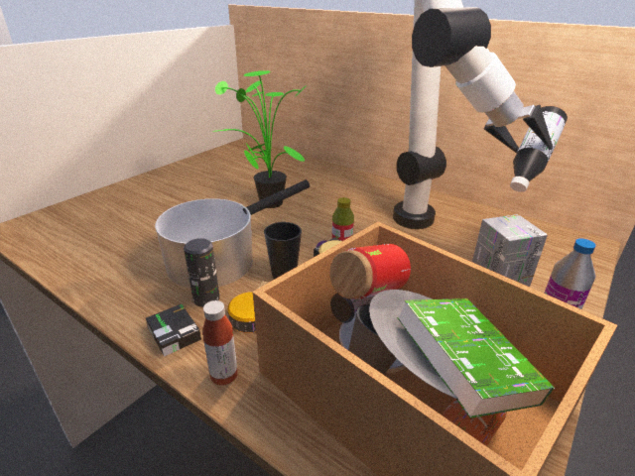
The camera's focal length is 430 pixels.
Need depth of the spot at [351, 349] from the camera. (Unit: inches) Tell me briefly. The spot at [351, 349] sits about 24.9 inches away.
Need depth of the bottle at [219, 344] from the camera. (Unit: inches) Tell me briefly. The bottle at [219, 344] sits about 25.2 inches away.
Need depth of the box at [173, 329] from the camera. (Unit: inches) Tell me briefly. The box at [173, 329] sits about 29.7 inches away.
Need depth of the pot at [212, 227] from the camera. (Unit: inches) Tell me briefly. The pot at [212, 227] sits about 40.9 inches away.
